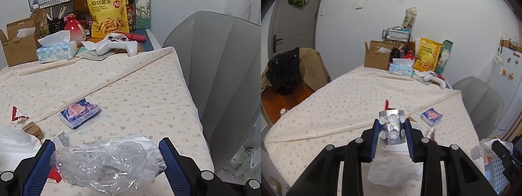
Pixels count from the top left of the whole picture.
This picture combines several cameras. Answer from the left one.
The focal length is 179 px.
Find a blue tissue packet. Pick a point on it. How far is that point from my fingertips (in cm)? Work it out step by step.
Where the fingertips would meet: at (107, 142), depth ≈ 12.9 cm
Blue tissue packet: at (80, 116), depth ≈ 33.6 cm
Ahead = object depth − fingertip depth = 33.6 − 12.9 = 20.7 cm
Right of the fingertips ≈ -5.0 cm
Down from the fingertips ≈ 0.8 cm
Distance = √(ahead² + right² + down²) = √(20.7² + (-5.0)² + 0.8²) = 21.3 cm
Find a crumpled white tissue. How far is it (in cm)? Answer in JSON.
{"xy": [16, 147], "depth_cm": 28.1}
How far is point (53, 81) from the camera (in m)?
0.52
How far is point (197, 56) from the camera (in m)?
0.62
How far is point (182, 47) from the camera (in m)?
0.65
